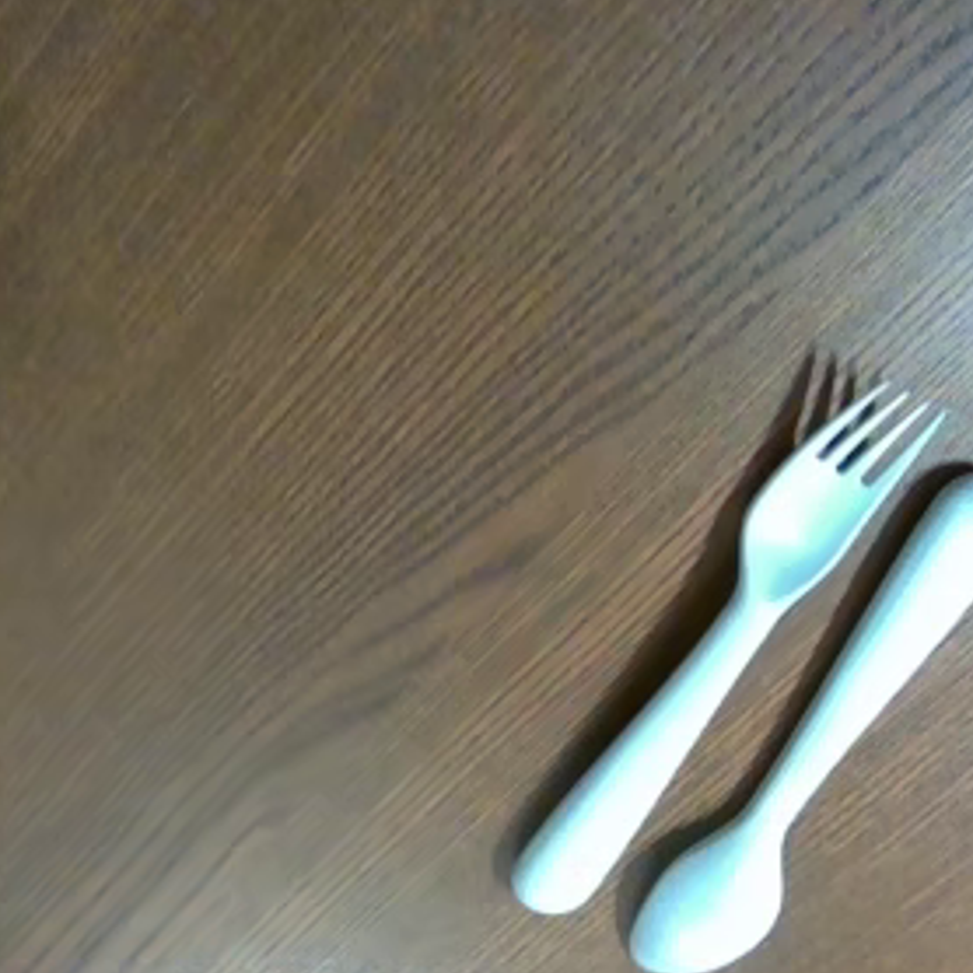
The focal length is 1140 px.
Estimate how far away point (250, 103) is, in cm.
22.9
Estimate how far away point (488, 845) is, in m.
0.29
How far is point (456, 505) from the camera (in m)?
0.26
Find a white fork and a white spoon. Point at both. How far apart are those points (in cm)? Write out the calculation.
White fork: pixel (817, 502), depth ~ 25.4 cm
White spoon: pixel (715, 894), depth ~ 29.1 cm
Difference across the image ~ 10.3 cm
Depth difference = 29.1 - 25.4 = 3.7 cm
Total distance = sqrt(difference across the image**2 + depth difference**2) = sqrt(10.3**2 + 3.7**2) = 10.9 cm
